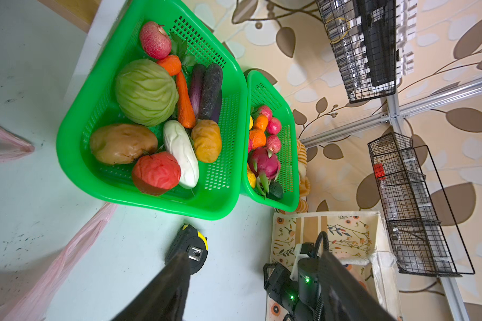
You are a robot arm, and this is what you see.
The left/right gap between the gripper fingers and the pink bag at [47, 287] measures 247 mm to the left.
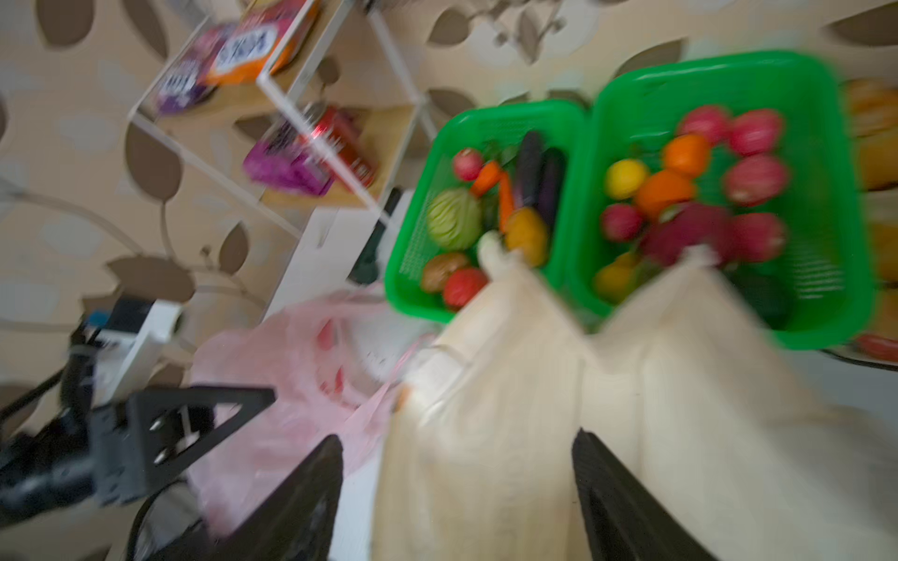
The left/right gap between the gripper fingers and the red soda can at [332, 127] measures 165 mm to the left.
